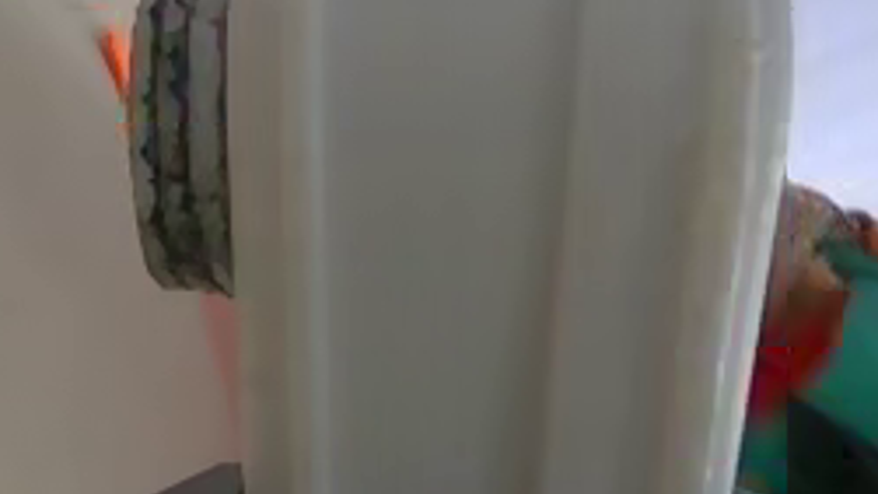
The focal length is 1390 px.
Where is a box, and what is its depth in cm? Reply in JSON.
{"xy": [498, 443], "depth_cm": 6.8}
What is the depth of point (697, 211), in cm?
6.7
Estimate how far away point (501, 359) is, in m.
0.068
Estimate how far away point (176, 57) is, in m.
0.082
